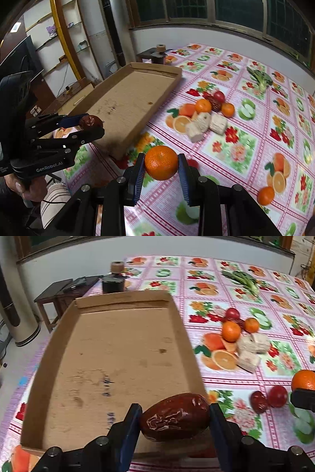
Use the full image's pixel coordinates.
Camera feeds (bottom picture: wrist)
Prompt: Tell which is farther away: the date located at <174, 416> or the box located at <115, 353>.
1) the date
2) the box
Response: 2)

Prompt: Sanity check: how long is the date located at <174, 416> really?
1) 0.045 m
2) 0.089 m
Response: 1)

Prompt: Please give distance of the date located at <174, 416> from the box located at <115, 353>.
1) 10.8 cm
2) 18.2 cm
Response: 2)

